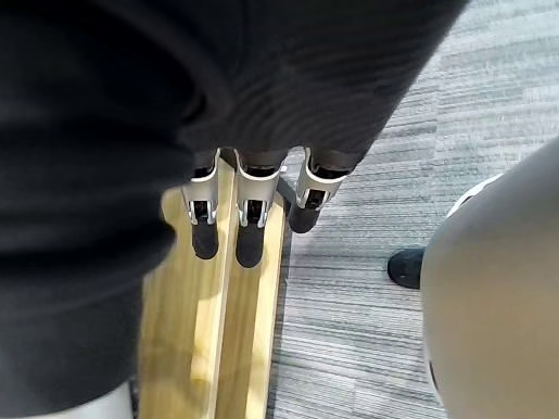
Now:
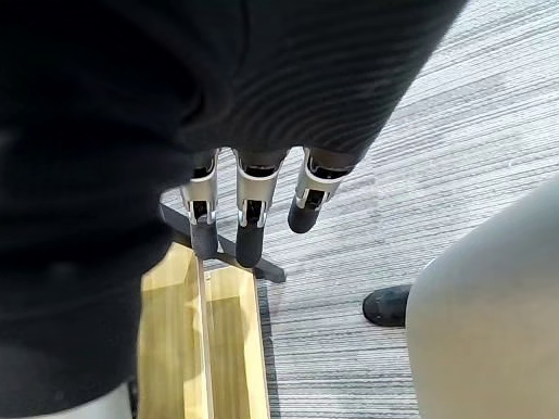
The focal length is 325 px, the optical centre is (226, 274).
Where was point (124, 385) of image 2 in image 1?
on the gripper
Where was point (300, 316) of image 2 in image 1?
[320, 263]
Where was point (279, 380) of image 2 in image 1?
[285, 321]
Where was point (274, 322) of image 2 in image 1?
[292, 266]
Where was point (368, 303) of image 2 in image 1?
[394, 261]
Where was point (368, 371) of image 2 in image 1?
[376, 328]
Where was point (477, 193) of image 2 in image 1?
hidden
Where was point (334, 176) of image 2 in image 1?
on the gripper
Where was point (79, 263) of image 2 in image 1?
on the gripper
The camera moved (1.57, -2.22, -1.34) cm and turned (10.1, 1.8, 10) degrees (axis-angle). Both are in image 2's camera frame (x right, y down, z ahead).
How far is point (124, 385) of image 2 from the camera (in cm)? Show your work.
Match in image 1: it moves with the camera, so can't triangulate
Depth ~ 5.9 cm
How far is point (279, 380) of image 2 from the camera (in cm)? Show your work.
Match in image 1: (285, 321)
Lens distortion: small
With the camera's turn undone = (285, 321) rotated by (-10.1, -1.8, -10) degrees = (289, 370)
Disparity in x = 289 - 279 = 10 px
Pixels from centre = 289 - 226 = 63 px
Depth = (focal length * move right - pixels from centre * move ahead) / disparity = (325 * 1.57 - 63 * (-1.34)) / 10 = (510.25 - (-84.42)) / 10 = 594.67 / 10 = 59.5 cm
